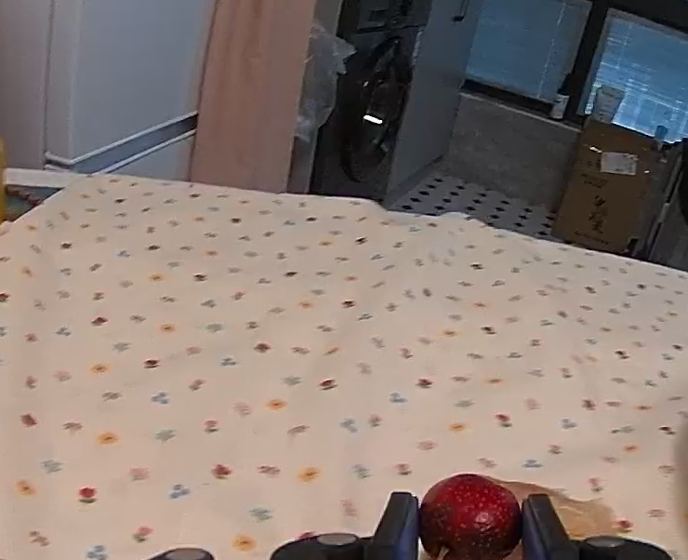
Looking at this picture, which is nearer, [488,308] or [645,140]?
[488,308]

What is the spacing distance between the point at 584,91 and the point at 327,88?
1528 millimetres

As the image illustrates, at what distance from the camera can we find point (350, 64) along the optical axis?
1.664m

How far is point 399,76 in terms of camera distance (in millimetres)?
2014

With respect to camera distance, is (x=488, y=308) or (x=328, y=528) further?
(x=488, y=308)

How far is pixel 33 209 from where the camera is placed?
41.3 centimetres

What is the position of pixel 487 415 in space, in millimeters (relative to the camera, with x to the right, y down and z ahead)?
(68, 65, 324)

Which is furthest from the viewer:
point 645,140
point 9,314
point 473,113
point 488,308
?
point 473,113

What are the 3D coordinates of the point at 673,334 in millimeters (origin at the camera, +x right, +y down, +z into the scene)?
(227, 35, 440)

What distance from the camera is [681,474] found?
294 mm

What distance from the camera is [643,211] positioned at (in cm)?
234.1

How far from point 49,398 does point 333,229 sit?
0.831 ft

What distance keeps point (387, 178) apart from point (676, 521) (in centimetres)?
198.8

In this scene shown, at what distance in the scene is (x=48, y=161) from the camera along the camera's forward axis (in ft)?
3.043

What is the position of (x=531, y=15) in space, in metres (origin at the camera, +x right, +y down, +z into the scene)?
(0.731, -1.111, 2.652)

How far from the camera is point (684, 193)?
1144mm

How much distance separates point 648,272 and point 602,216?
2026 millimetres

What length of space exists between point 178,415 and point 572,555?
0.730 ft

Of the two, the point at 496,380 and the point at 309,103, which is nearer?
the point at 496,380

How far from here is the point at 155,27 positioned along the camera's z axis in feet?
3.242

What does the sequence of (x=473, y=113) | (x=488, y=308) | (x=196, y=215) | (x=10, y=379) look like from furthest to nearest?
(x=473, y=113) → (x=196, y=215) → (x=488, y=308) → (x=10, y=379)

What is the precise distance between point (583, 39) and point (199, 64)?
1.975m

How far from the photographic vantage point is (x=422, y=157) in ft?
8.578
